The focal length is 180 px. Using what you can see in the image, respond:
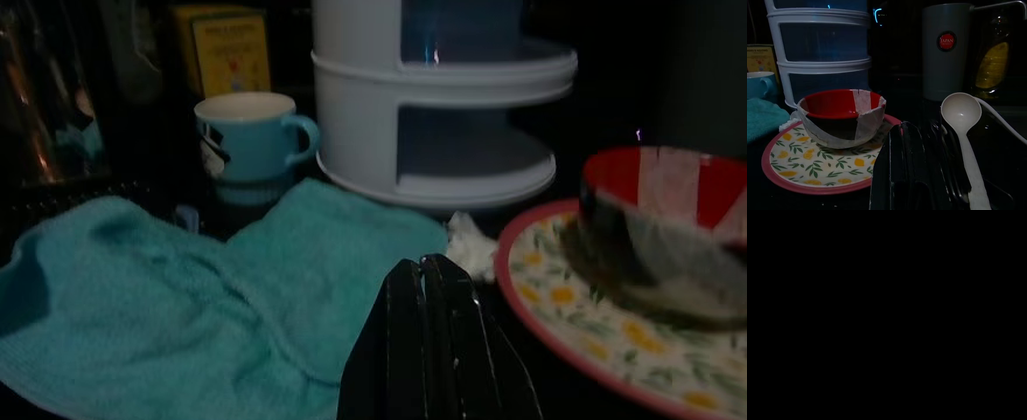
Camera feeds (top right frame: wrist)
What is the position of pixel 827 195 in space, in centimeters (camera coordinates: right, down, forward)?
(-6.0, 9.3, 17.8)

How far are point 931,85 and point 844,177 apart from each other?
1.145ft

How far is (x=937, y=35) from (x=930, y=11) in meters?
0.059

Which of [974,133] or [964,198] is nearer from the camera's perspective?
[964,198]

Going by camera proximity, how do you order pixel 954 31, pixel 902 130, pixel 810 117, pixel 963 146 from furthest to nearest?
pixel 954 31, pixel 963 146, pixel 810 117, pixel 902 130

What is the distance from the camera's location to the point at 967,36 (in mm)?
430

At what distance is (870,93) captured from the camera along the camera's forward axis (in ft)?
1.010

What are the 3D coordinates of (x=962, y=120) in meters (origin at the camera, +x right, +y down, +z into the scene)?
(0.138, 0.032, 0.324)

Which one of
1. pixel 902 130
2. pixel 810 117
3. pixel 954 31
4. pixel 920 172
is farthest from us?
pixel 954 31

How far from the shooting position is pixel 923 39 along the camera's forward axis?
1.528ft

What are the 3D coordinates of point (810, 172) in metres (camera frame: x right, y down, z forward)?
(-0.093, 0.084, 0.214)

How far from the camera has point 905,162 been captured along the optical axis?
71 mm

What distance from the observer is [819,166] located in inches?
8.83

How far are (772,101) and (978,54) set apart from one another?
1.917 feet

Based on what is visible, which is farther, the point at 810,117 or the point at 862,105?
the point at 862,105

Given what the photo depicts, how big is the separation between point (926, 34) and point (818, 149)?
1.204 feet

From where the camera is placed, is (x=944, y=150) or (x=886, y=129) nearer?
(x=944, y=150)

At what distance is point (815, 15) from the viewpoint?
33.4 cm

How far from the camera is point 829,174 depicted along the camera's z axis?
0.211 m

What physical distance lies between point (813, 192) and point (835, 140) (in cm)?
6.1

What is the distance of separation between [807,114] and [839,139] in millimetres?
49

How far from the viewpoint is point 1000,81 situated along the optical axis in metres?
0.518

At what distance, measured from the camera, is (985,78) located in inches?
20.74
